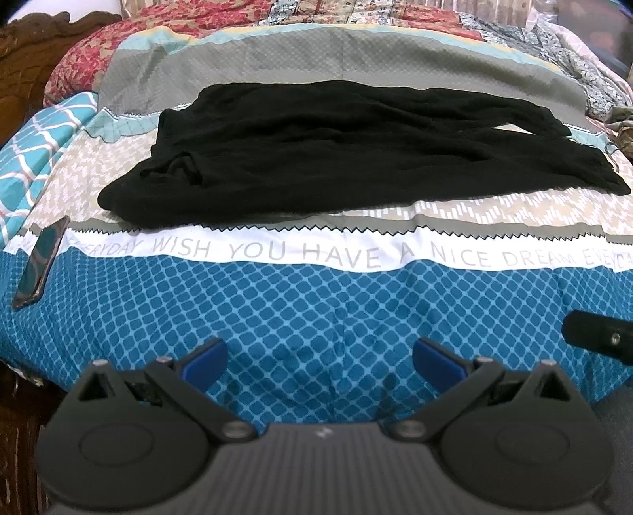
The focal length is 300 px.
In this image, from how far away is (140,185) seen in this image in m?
0.267

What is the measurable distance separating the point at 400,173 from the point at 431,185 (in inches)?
1.35

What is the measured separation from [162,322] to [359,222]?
0.186 m

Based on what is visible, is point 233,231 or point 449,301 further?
point 233,231

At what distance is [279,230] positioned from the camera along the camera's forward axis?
25.3 centimetres

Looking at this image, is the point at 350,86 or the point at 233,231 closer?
the point at 233,231

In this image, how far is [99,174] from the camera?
0.364 m

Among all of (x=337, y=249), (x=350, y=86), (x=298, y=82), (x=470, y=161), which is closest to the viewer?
(x=337, y=249)

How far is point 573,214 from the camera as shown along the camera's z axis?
9.97 inches

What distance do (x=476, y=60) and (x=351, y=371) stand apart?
693mm

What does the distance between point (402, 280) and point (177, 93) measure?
63.8cm

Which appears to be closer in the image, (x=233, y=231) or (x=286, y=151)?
(x=233, y=231)

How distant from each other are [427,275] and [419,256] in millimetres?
22

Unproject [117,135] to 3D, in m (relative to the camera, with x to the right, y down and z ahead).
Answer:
(-0.442, -0.296, 0.466)

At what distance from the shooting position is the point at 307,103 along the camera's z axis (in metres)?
0.352

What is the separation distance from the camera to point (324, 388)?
0.586 feet

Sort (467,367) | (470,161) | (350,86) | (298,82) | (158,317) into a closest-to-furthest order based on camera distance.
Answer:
(467,367), (158,317), (470,161), (350,86), (298,82)

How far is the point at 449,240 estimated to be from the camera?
0.244 m

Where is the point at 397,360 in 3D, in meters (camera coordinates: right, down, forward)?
(0.047, 0.056, 0.183)

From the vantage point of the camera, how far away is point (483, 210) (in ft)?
0.890

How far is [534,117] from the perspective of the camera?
379 millimetres

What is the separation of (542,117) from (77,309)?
74.9 centimetres

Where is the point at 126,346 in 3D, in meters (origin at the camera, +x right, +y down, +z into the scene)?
(-0.151, 0.055, 0.184)
